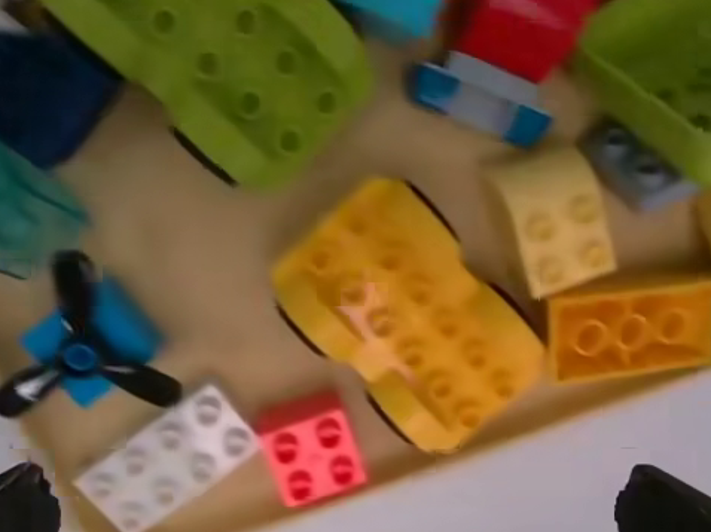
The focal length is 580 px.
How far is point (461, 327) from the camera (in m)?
0.20
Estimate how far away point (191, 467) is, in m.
0.21
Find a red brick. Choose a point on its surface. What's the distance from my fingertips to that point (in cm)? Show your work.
Where the fingertips would meet: pixel (332, 498), depth ≈ 9.5 cm
Red brick: pixel (314, 451), depth ≈ 20.9 cm
Ahead = object depth − fingertip depth = 20.9 − 9.5 = 11.4 cm
Right of the fingertips ≈ -0.6 cm
Down from the fingertips ≈ 2.4 cm
Distance = √(ahead² + right² + down²) = √(11.4² + (-0.6)² + 2.4²) = 11.7 cm
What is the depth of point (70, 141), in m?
0.17
